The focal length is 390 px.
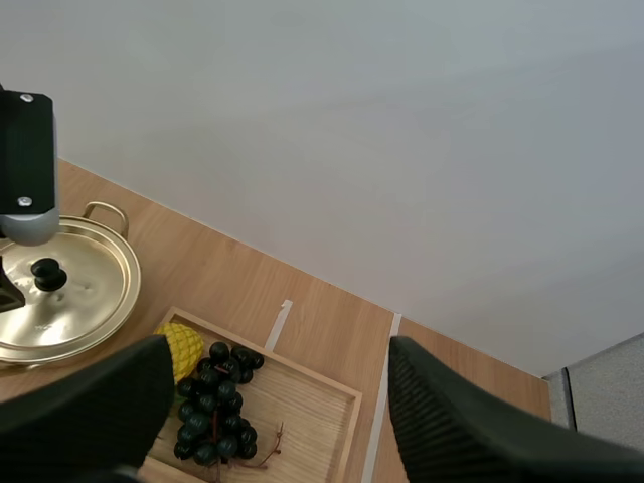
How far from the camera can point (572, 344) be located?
0.530 meters

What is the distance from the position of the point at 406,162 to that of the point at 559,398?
0.451 meters

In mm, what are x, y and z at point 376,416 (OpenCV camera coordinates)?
(67, 218, 496)

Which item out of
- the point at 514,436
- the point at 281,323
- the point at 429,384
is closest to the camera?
the point at 514,436

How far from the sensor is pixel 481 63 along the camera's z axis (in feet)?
1.017

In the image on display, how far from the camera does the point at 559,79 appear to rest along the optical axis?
30.1 cm

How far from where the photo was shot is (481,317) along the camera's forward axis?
21.48 inches

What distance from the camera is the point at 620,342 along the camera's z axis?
19.60 inches

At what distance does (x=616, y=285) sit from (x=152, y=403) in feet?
1.627

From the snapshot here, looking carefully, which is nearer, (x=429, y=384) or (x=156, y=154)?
(x=429, y=384)

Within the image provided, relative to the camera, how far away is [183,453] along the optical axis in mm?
385

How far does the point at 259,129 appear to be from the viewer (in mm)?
425

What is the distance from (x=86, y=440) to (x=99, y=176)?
0.595m

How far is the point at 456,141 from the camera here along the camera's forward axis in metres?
0.365

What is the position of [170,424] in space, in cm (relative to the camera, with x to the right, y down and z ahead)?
(-16.4, 19.0, 41.1)

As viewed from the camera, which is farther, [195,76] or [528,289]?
[528,289]

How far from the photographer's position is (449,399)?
0.246ft

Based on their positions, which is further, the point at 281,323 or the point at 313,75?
the point at 281,323

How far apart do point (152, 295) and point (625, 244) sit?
0.539m

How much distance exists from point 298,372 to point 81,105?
0.430 metres

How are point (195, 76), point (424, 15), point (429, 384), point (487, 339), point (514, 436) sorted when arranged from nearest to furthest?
point (514, 436) → point (429, 384) → point (424, 15) → point (195, 76) → point (487, 339)

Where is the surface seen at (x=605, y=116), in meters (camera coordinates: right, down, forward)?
(0.225, -0.104, 0.310)

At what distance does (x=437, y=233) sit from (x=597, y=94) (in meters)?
0.205
